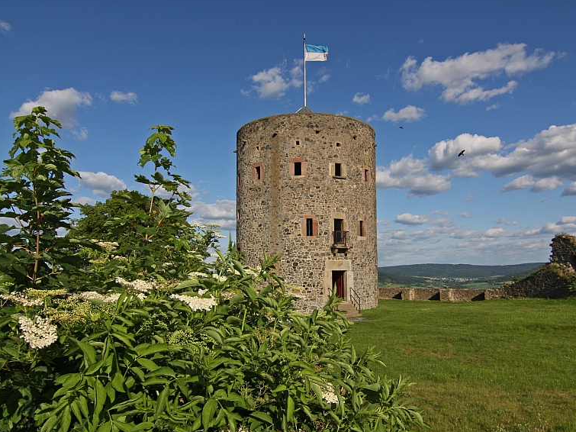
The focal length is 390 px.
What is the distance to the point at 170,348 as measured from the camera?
2166 mm

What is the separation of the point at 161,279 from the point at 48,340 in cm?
78

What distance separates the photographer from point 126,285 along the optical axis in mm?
2600

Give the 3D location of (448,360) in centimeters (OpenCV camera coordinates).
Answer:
(416, 373, 995)

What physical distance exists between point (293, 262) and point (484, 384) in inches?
605

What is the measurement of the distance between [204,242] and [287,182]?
19.2m

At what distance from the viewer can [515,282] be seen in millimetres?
28426

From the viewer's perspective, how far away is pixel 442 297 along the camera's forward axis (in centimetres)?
2961

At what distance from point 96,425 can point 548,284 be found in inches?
1234

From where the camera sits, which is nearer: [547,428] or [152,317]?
[152,317]

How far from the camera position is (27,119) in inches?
114

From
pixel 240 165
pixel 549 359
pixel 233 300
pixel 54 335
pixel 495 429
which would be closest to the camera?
pixel 54 335

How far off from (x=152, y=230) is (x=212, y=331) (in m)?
1.18

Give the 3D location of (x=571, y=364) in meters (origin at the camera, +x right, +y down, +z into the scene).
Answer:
(6.97, 3.66, 9.38)

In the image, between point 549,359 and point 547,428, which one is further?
point 549,359

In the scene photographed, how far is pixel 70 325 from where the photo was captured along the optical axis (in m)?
2.22

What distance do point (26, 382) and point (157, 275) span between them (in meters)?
0.93

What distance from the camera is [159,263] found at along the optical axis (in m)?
3.06

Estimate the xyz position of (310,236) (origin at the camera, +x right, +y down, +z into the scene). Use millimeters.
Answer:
(1305, 1186, 22891)

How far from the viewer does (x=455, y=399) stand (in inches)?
278

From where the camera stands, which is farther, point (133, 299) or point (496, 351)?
point (496, 351)

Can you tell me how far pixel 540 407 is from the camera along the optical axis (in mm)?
6606

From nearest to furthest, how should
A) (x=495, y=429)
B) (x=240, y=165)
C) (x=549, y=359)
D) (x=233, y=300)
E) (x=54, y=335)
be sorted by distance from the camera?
(x=54, y=335)
(x=233, y=300)
(x=495, y=429)
(x=549, y=359)
(x=240, y=165)
